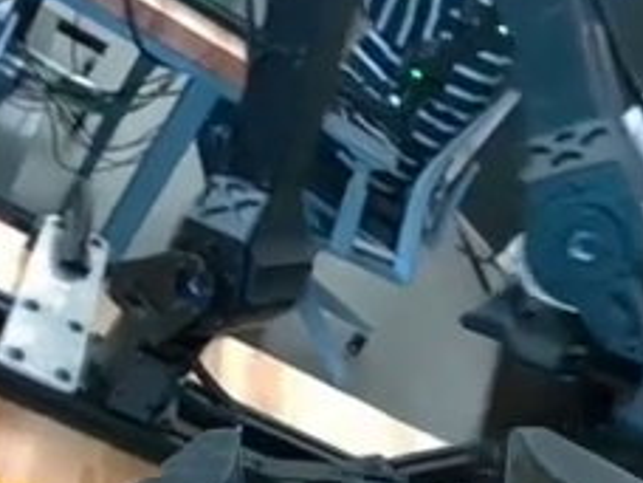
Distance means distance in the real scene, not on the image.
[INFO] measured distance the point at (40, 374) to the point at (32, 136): 200cm
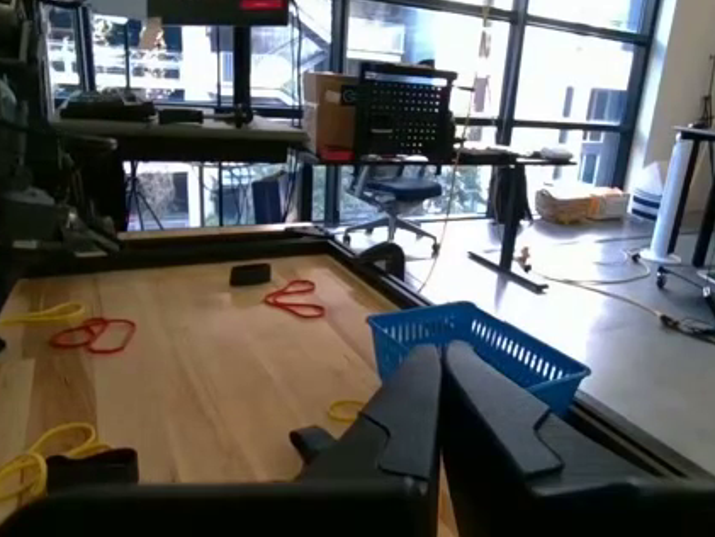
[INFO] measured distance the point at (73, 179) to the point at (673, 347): 260cm
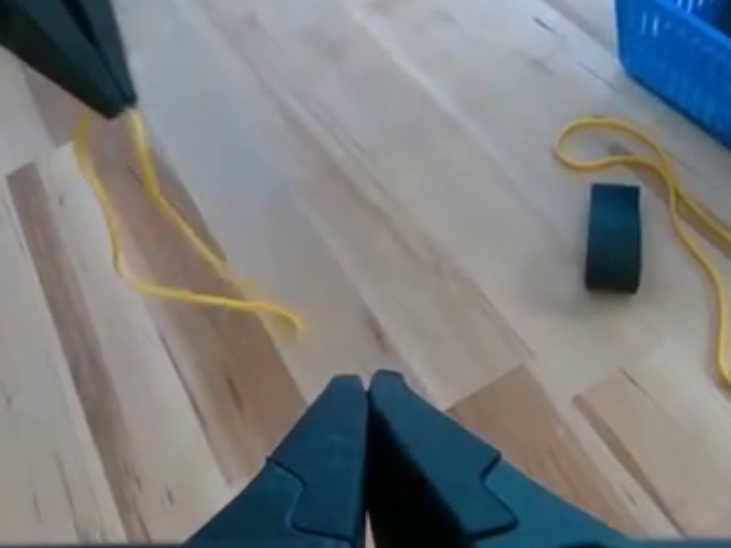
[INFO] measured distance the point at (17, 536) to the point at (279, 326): 14cm
